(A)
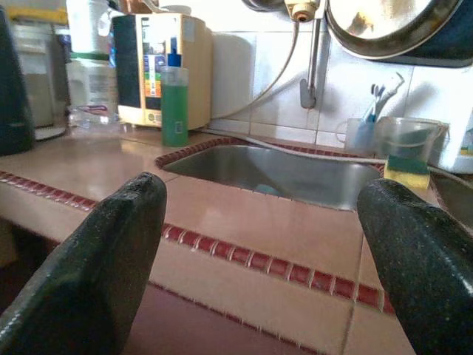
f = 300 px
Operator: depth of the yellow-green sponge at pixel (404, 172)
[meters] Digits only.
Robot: 0.504
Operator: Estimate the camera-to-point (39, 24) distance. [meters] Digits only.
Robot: 0.884
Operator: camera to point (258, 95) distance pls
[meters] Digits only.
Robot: 0.813
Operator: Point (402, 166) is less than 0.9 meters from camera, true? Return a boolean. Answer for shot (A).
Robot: True
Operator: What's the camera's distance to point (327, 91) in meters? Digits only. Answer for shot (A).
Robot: 0.738
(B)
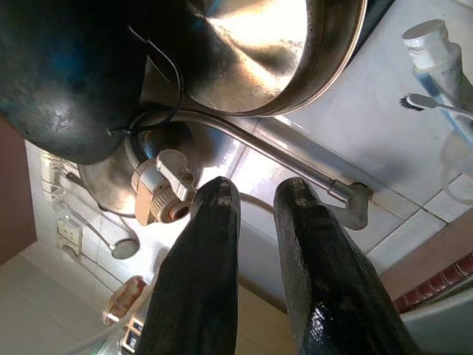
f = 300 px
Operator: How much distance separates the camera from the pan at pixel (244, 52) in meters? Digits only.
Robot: 0.303
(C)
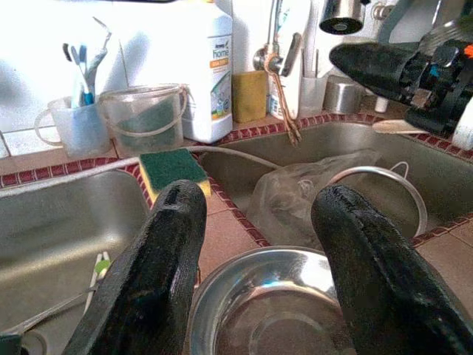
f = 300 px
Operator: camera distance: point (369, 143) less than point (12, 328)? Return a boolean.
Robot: False
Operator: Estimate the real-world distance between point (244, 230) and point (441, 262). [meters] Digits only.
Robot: 0.181
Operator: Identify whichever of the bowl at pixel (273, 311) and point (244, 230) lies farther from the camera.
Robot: point (244, 230)
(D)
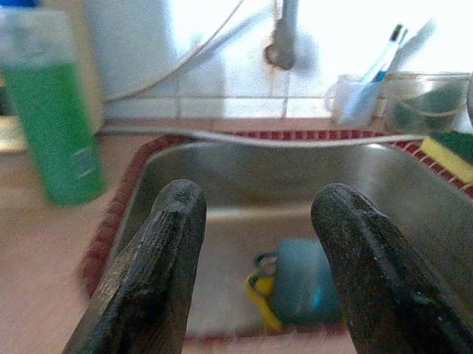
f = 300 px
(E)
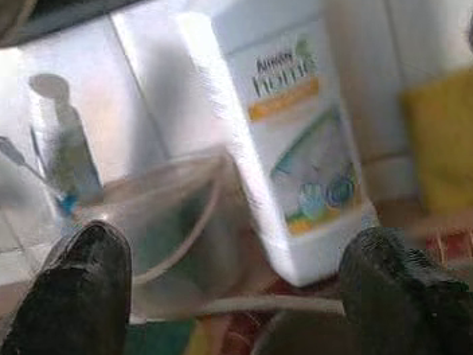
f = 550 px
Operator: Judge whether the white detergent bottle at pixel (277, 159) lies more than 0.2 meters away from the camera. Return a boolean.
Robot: True
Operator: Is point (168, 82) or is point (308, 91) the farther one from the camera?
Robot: point (168, 82)
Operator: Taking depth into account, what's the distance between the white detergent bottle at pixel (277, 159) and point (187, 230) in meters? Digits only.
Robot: 0.077
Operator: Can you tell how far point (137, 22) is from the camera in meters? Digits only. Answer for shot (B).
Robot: 0.267
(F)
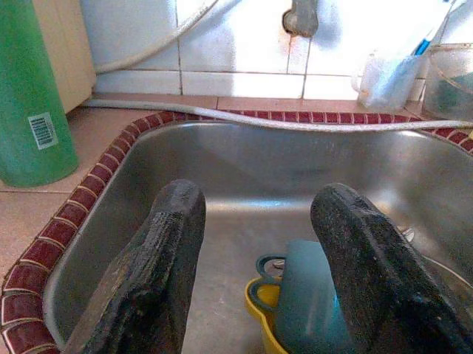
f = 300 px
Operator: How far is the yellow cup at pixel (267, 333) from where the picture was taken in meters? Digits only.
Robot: 0.244
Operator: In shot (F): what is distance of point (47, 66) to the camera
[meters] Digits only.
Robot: 0.220
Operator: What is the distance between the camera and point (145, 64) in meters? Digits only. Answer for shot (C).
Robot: 0.485
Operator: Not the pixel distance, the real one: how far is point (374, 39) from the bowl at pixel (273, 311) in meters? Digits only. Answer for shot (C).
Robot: 0.627
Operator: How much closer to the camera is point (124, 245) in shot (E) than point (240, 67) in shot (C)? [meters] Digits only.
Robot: 0.466
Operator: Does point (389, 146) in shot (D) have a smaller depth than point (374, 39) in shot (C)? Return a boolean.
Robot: True
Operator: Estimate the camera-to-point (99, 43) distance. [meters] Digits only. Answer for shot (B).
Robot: 0.256
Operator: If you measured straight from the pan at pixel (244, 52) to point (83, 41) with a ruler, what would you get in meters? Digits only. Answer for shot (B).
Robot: 0.147
